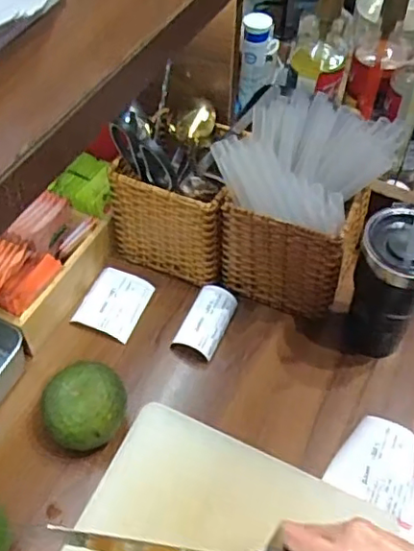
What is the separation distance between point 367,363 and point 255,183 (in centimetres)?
23.0

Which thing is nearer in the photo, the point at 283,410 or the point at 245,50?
the point at 283,410

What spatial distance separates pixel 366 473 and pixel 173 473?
0.568 ft

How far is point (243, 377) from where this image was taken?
0.621 m

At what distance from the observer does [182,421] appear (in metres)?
0.582

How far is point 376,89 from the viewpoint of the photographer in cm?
82.1

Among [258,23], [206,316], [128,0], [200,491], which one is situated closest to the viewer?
[128,0]

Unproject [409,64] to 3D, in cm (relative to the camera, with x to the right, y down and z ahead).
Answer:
(27.1, -28.2, 77.5)

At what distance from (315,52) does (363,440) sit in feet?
1.607

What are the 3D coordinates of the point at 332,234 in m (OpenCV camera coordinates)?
(0.116, -0.039, 0.551)

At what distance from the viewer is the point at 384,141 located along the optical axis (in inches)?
21.95

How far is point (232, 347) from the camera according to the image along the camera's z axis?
650 millimetres

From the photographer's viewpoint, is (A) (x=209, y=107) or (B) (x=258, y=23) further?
(B) (x=258, y=23)

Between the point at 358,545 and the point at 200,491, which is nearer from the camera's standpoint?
the point at 358,545

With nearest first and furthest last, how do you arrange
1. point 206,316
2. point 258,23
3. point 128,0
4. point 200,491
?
point 128,0 < point 200,491 < point 206,316 < point 258,23

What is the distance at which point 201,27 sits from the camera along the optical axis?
57.7 centimetres

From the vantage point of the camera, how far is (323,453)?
577 mm

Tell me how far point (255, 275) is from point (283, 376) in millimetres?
108

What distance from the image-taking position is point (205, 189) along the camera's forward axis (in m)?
0.580

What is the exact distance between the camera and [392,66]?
791 millimetres

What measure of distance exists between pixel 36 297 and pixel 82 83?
275mm

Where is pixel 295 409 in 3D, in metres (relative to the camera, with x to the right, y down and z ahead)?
(0.086, 0.130, 0.604)

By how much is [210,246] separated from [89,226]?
5.32 inches
